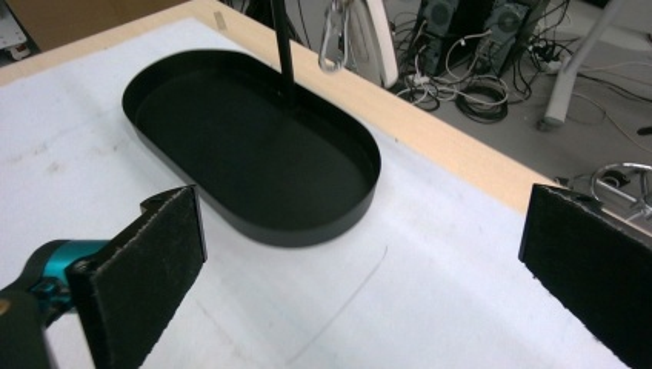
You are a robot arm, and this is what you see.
### Can you tell how far the surface at (x=159, y=229) is from the camera?
7.1 cm

### Can you tell me which is farther away, the surface at (x=403, y=342) or the surface at (x=260, y=134)?
The surface at (x=260, y=134)

### What distance is the surface at (x=383, y=329) from the camera at?
23.5 cm

### Relative to the surface at (x=509, y=317), how far back does the surface at (x=365, y=94) sit?
18.4 cm

### Length of the straight line joining the surface at (x=159, y=229) and the surface at (x=365, y=94)?
38.5 cm

### Judging from the image, how far is the surface at (x=578, y=123) from the surface at (x=383, y=329)?
150.3 cm

### How far away from the viewer does the surface at (x=578, y=123) sit?
132.7 cm

### how far is the surface at (x=260, y=134) from the surface at (x=403, y=342) in real life
23.7 cm

